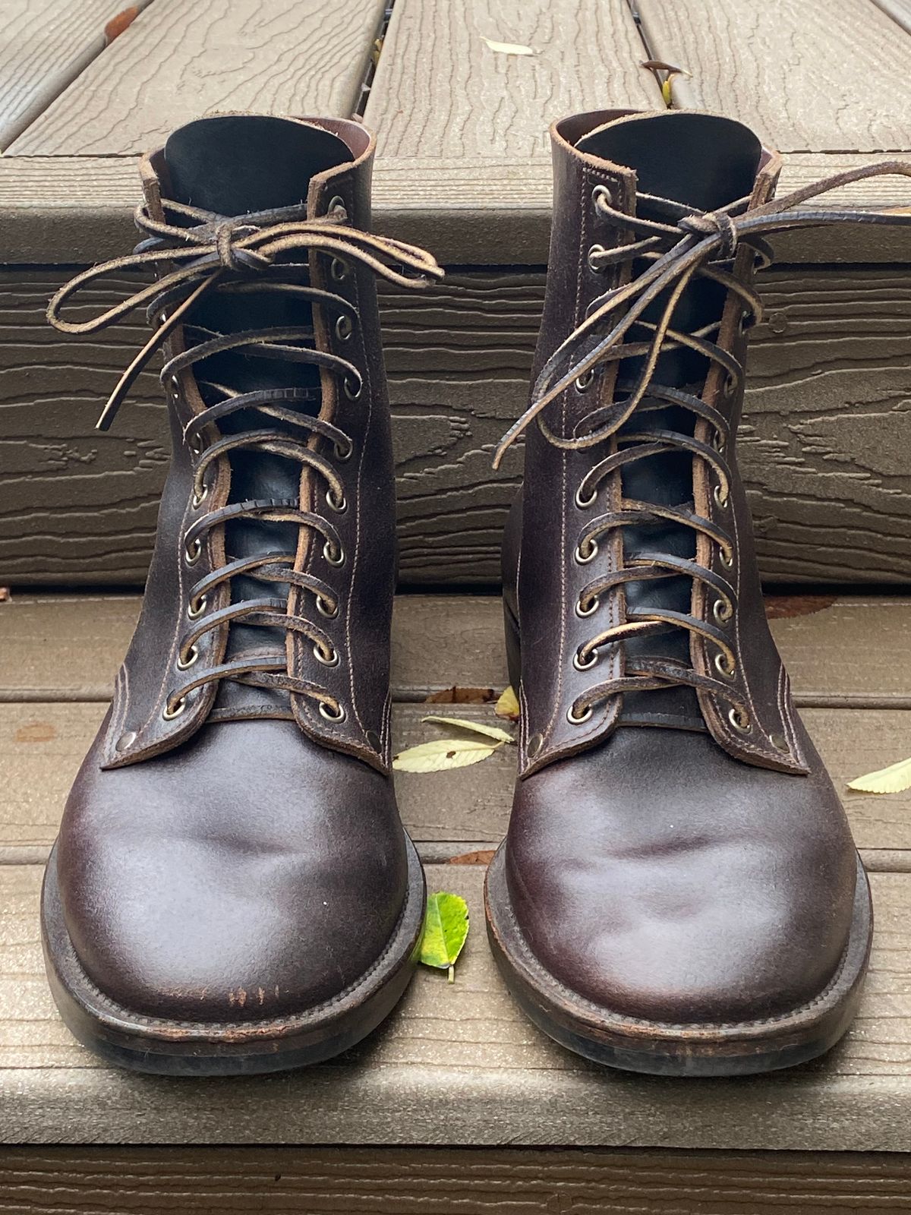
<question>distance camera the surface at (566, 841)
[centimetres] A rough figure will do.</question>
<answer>48 centimetres</answer>
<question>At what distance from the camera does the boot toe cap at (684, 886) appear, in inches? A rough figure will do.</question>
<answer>18 inches</answer>
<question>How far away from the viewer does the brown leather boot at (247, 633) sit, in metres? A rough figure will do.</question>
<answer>0.51 metres</answer>
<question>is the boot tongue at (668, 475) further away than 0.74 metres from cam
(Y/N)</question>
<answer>N</answer>
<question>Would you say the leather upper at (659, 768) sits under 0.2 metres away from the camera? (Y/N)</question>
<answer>N</answer>
